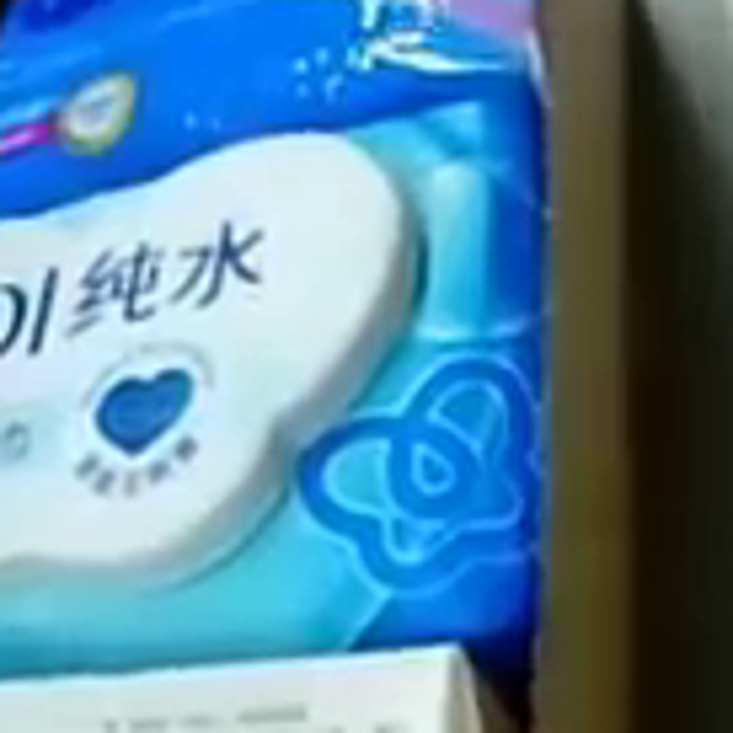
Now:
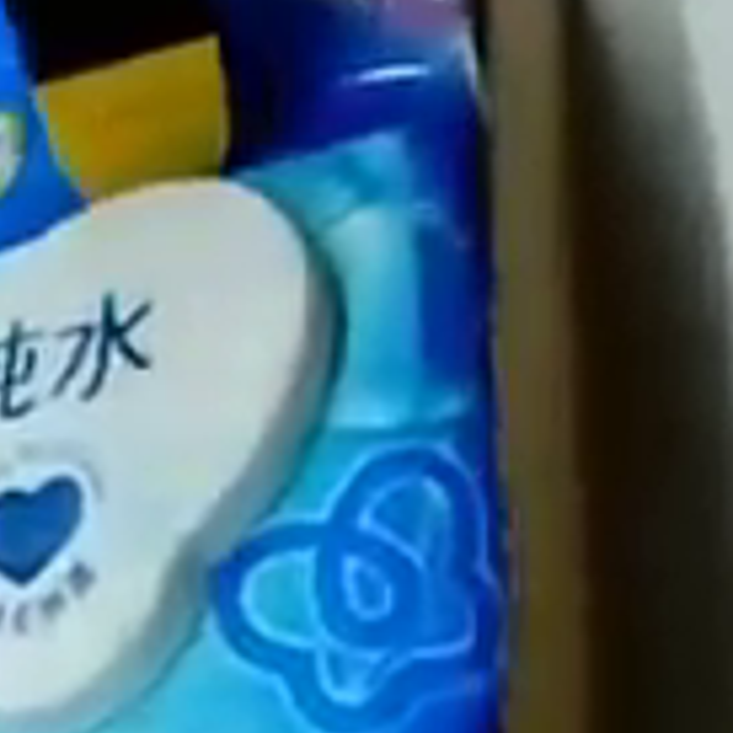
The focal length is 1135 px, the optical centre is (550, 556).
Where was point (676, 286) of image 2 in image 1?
[713, 294]
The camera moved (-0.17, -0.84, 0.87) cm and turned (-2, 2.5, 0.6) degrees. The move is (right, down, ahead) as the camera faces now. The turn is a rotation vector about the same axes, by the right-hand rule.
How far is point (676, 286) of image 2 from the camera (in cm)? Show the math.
Same point in image 1: (713, 294)
Lens distortion: small
Without the rotation = (713, 294) rotated by (2, -2.5, -0.6) degrees = (661, 252)
Parallax in y = 252 − 286 = -34 px
Pixels from centre = 252 − 556 = -304 px
Depth = (focal length × move down − pixels from centre × move ahead) / parallax = (1135 × (-0.84) − (-304) × 0.87) / (-34) = (-953.4 − (-264.48)) / (-34) = -688.92 / (-34) = 20.3 cm
